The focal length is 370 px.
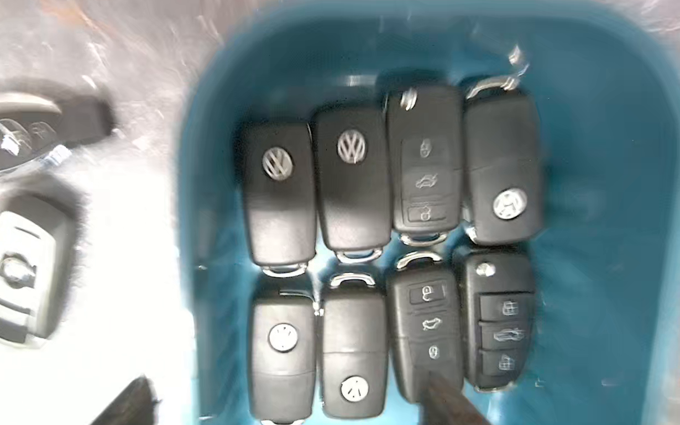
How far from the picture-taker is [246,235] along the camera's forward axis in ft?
0.541

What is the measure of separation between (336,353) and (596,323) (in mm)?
106

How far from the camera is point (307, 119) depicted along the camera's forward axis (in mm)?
163

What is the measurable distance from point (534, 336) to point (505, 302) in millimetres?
27

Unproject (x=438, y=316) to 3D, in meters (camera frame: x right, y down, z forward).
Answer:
(0.044, 0.045, 0.184)

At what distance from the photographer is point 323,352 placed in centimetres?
18.2

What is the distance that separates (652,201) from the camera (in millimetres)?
142

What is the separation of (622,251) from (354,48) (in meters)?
0.123

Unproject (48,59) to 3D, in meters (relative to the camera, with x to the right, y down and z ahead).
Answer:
(-0.136, -0.067, 0.151)

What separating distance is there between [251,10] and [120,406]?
5.99 inches

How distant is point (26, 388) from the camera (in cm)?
18.2

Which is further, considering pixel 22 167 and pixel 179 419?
pixel 179 419

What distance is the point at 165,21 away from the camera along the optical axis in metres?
0.156

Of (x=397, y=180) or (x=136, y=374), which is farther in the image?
(x=136, y=374)

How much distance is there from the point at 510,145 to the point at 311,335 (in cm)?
11.9

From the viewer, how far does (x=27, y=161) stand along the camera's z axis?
14.6 cm

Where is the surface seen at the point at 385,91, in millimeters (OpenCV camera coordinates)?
(19, -51, 168)

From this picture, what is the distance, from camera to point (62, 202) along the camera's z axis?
16.5 cm

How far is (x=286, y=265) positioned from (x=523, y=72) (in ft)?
0.428

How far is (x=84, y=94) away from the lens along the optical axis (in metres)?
0.157
